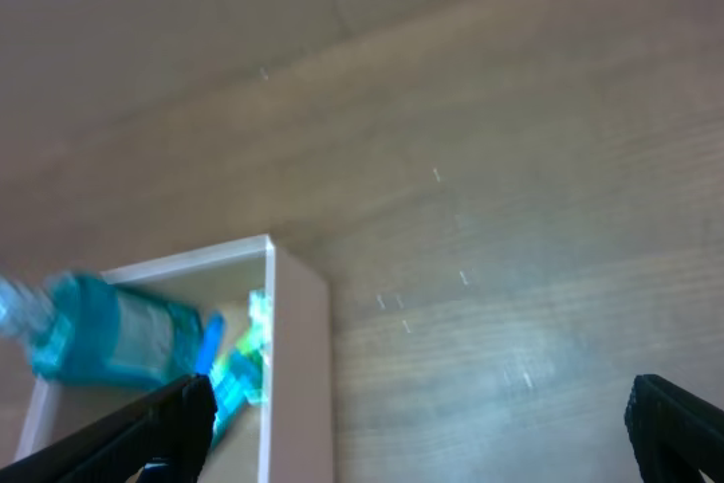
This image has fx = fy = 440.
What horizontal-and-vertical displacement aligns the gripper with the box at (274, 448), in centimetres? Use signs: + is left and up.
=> (+8.5, -15.2)
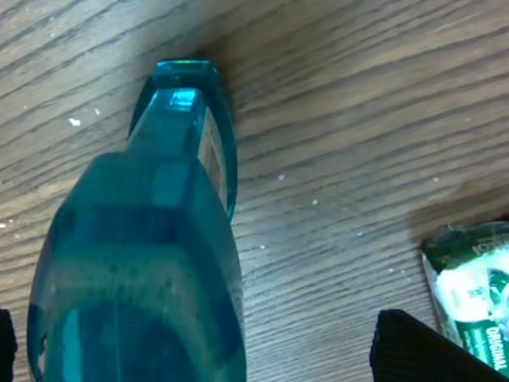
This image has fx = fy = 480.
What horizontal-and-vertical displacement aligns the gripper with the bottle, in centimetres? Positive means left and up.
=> (+0.7, +2.3)
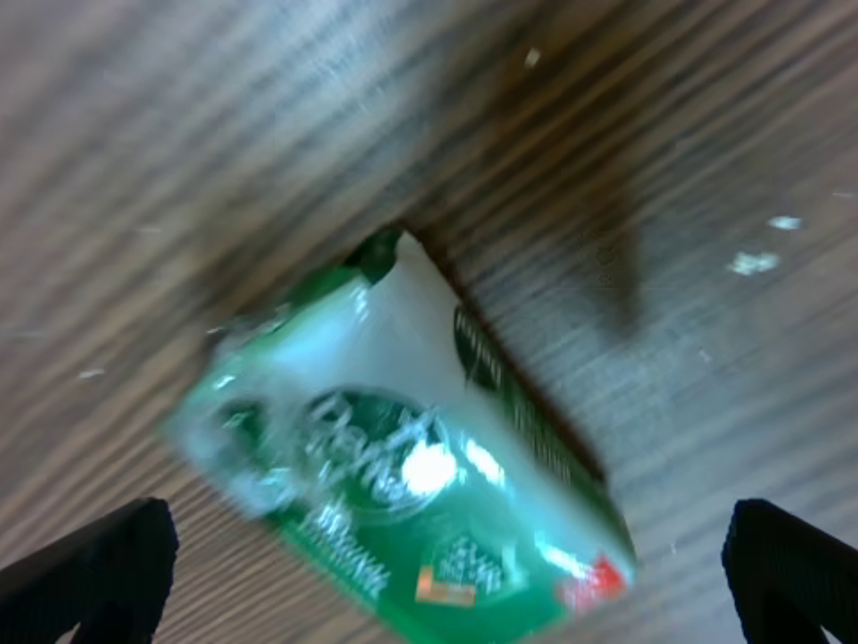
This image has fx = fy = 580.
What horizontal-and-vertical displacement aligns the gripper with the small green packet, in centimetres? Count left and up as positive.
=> (+1.3, +1.4)
